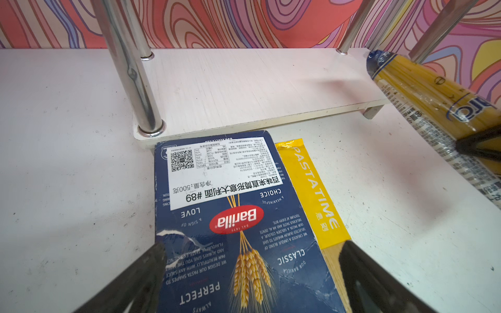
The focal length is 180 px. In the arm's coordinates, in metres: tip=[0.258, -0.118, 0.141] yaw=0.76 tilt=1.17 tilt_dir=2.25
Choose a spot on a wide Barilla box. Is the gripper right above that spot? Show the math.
Wide Barilla box: at (246, 262)
Spot straight below the gripper: (237, 270)
Gap right in the image ≈ 0.008 m
Gap up in the image ≈ 0.005 m
Image right, in the arm's axes = (cos(yaw), sin(yaw)) = (cos(0.76), sin(0.76)) = (0.725, 0.689)
Image up, in the arm's axes = (-sin(yaw), cos(yaw)) = (-0.689, 0.725)
Move = gap right × image right + gap up × image up = 0.008 × (0.725, 0.689) + 0.005 × (-0.689, 0.725) = (0.002, 0.009) m
New position = tip + move = (0.258, -0.118) + (0.002, 0.009) = (0.260, -0.109) m
Length of the move = √(0.002² + 0.009²) = 0.009 m
Lined up (within 0.02 m)? 0.009 < 0.02, so yes
